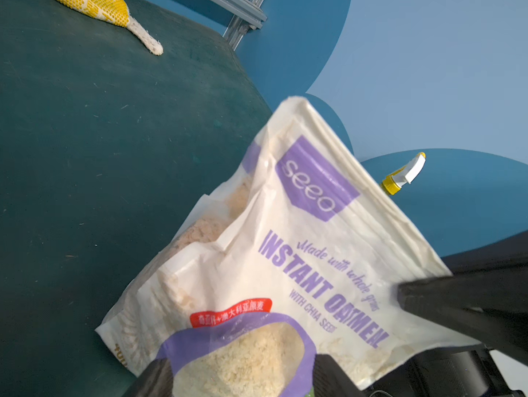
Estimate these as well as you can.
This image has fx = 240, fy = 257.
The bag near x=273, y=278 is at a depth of ten centimetres.
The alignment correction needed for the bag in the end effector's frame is one centimetre right and two centimetres up.
